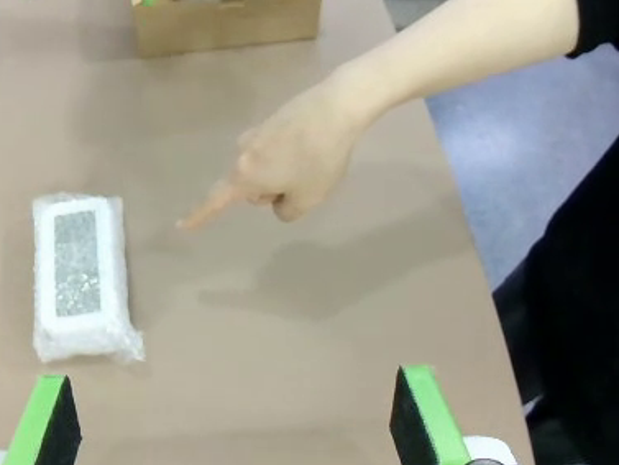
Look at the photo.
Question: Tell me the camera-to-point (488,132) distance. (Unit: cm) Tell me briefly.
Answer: The camera is separated from point (488,132) by 203.2 cm.

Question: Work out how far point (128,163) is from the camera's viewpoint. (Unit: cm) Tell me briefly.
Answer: The estimated depth of point (128,163) from the camera is 64.1 cm.

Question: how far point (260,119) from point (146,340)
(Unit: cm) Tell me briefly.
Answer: Going straight from point (260,119) to point (146,340) covers 29.8 cm.

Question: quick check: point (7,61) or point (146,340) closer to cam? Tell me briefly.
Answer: Point (7,61) and point (146,340) differ in depth, and the closer of them is point (146,340).

